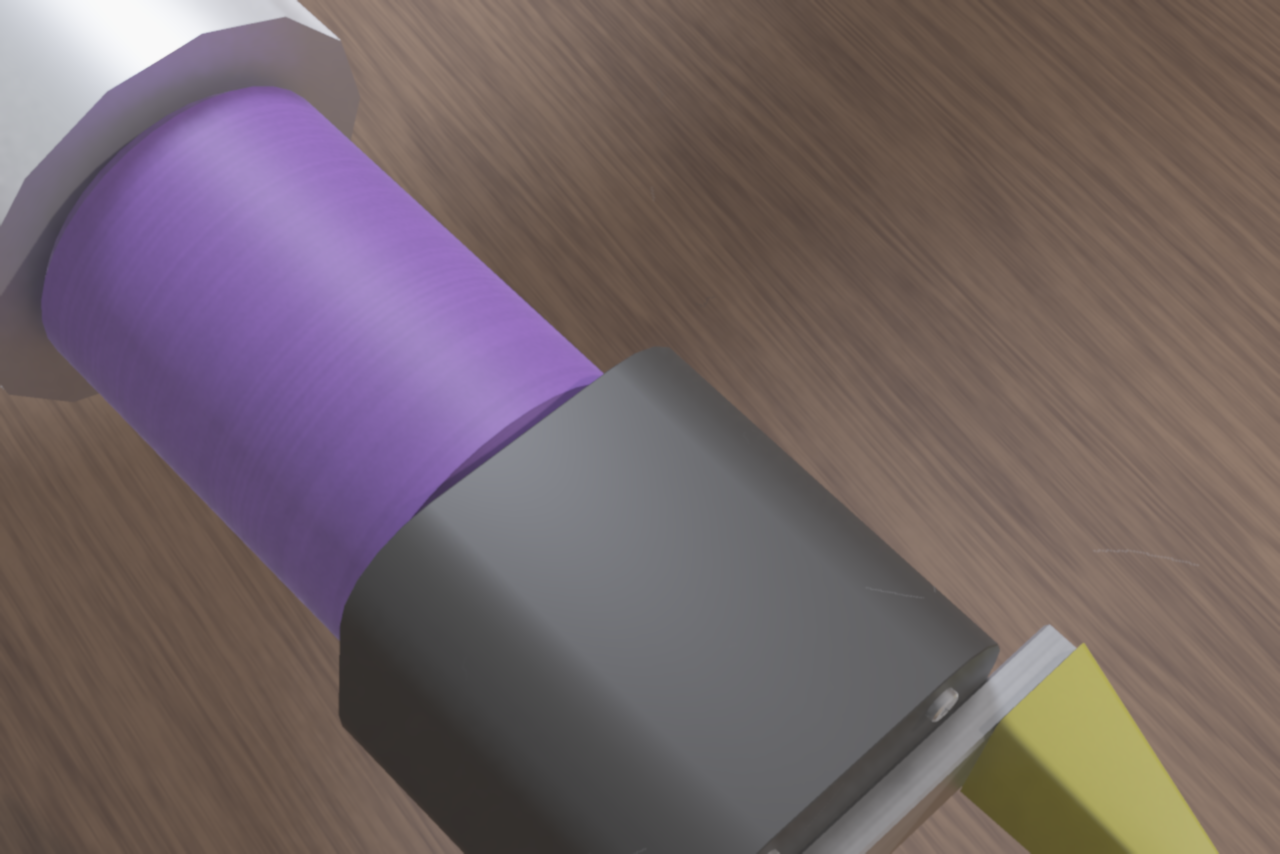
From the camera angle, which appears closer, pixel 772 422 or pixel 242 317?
pixel 242 317

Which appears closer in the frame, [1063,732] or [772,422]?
[1063,732]

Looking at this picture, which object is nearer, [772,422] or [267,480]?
[267,480]

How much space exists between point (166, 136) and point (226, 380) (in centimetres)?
3.9

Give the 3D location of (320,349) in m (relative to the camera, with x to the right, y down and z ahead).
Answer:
(-0.044, -0.011, 0.316)

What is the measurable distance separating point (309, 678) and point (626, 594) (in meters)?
0.160

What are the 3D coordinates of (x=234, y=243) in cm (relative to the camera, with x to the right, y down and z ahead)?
(-5.7, -2.6, 32.3)

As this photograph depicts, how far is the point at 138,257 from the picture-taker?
32.6cm

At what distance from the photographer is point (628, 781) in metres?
0.285

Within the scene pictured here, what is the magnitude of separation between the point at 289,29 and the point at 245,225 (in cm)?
3.8

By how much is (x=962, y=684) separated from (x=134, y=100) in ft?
0.469

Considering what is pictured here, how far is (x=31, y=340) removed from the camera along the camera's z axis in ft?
1.151

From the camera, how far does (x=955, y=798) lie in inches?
16.87

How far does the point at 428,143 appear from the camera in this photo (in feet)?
1.709

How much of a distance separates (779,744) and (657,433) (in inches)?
1.88

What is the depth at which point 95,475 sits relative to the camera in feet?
1.537

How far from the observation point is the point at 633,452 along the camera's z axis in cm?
30.9

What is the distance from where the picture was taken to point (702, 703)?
289 mm

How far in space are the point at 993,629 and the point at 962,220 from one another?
104 mm

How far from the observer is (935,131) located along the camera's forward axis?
52.4 cm

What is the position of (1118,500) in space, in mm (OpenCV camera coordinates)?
(98, 15, 467)
